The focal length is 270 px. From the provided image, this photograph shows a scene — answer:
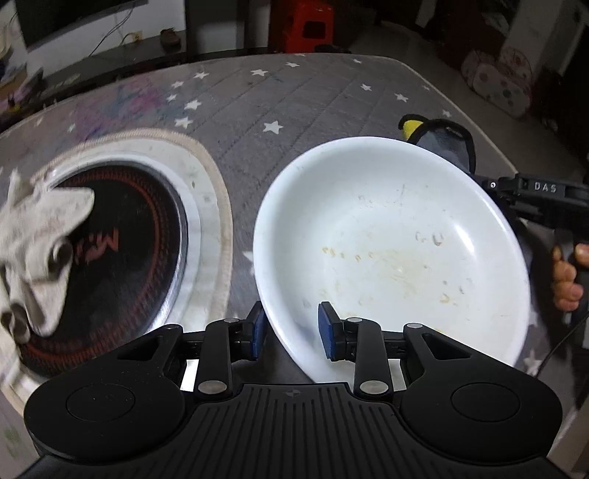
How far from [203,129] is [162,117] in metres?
0.065

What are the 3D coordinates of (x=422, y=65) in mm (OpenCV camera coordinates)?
(1324, -1806, 2159)

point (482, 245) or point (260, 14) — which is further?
point (260, 14)

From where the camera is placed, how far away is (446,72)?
2254mm

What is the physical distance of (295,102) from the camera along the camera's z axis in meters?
0.320

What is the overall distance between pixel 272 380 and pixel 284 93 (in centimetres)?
33.4

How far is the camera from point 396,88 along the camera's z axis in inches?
15.45

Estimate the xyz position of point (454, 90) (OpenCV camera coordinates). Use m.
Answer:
(1.543, -1.455, 1.999)

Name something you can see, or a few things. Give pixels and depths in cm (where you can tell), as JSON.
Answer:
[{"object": "grey star-patterned table cover", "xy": [294, 95], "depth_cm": 33.0}, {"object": "crumpled white rag", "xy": [40, 250]}, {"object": "grey-and-yellow cloth", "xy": [441, 137], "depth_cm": 25.6}, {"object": "round black induction hob", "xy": [136, 250], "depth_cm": 19.5}, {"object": "white bowl", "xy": [397, 239], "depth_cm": 21.0}]

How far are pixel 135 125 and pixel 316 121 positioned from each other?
0.721 feet

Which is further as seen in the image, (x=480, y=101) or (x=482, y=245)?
(x=480, y=101)

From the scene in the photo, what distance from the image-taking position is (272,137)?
275 millimetres

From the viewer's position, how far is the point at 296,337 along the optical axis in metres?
0.130

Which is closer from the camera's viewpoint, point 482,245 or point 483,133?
point 482,245

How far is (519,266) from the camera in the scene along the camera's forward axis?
6.32 inches

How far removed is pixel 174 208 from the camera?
0.716ft

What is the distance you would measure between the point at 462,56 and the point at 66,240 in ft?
12.191

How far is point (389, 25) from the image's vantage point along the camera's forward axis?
3.022 meters
